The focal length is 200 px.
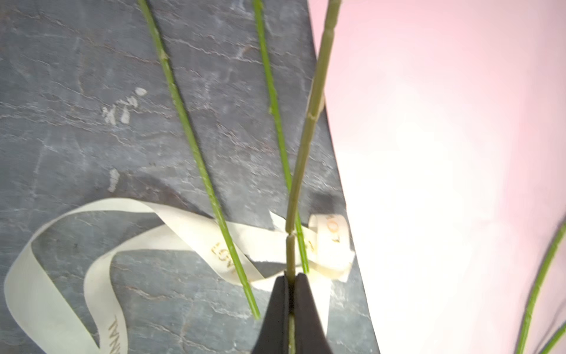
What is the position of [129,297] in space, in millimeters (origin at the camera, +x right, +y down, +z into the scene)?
(-135, 99, 171)

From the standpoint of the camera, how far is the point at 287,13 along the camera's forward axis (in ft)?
0.509

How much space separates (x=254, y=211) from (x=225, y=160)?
0.157 feet

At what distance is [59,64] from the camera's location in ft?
0.464

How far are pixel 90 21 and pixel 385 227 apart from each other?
28.3 centimetres

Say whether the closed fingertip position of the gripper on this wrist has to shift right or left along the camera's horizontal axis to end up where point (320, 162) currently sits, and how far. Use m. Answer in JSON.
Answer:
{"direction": "right", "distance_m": 0.031}

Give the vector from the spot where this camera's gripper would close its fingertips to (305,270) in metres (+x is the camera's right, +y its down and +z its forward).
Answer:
(0.019, 0.031, 0.087)

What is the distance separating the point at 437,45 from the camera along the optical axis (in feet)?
0.569

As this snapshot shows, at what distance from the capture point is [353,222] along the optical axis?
0.189m

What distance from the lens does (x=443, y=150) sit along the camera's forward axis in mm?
189

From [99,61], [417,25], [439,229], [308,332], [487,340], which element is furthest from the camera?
[487,340]

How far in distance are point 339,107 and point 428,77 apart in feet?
0.281

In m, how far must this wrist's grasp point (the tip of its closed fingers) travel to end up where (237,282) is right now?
0.105

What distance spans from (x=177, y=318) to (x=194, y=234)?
8.3cm

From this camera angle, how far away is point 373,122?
0.577ft

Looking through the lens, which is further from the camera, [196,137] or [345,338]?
[345,338]

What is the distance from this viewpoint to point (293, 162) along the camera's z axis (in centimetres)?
17.3

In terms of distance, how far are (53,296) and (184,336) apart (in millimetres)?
108

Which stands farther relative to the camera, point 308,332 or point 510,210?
point 510,210

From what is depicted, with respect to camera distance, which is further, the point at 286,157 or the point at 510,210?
the point at 510,210

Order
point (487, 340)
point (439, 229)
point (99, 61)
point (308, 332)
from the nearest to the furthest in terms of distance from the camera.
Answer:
point (308, 332) < point (99, 61) < point (439, 229) < point (487, 340)

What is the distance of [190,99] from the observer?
156mm

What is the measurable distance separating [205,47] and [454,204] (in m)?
0.263

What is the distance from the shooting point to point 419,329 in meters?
0.218

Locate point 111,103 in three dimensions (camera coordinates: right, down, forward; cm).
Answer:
(-13.1, -4.9, 14.9)

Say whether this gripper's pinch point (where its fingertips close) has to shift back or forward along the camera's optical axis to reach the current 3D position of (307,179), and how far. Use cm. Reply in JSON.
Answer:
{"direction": "forward", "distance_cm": 8.3}

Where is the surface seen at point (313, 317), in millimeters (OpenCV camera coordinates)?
(9, 46, 68)
